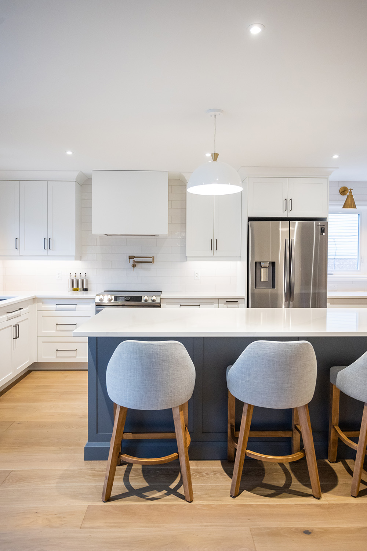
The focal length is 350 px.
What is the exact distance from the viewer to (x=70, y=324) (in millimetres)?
4199

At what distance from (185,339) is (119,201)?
8.19 ft

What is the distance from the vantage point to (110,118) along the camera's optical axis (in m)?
2.66

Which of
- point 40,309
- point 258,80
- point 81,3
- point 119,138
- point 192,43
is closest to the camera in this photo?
point 81,3

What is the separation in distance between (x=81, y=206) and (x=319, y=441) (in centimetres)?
380

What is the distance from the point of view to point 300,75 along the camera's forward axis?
6.68 feet

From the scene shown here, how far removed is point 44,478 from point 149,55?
8.02ft

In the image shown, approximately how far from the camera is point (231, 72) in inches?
79.2

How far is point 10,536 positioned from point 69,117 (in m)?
2.61

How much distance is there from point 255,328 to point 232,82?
1.48 metres

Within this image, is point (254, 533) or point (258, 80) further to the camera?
point (258, 80)

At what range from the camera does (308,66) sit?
1.94 metres

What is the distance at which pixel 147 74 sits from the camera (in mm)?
2031

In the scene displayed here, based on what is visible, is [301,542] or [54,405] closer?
[301,542]

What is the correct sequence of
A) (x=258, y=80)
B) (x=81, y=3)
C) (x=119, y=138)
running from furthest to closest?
(x=119, y=138), (x=258, y=80), (x=81, y=3)

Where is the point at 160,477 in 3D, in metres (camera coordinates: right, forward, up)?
(-0.13, 2.09, -1.19)

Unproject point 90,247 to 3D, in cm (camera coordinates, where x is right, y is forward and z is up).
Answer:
(-124, 473, 38)

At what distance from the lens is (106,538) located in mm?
1623

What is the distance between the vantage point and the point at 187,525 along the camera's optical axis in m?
1.71

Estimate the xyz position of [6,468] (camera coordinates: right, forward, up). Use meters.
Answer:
(-1.10, 2.20, -1.19)

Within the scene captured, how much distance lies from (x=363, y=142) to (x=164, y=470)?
3.15m

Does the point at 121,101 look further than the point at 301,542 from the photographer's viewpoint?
Yes

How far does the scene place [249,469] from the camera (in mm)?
2184
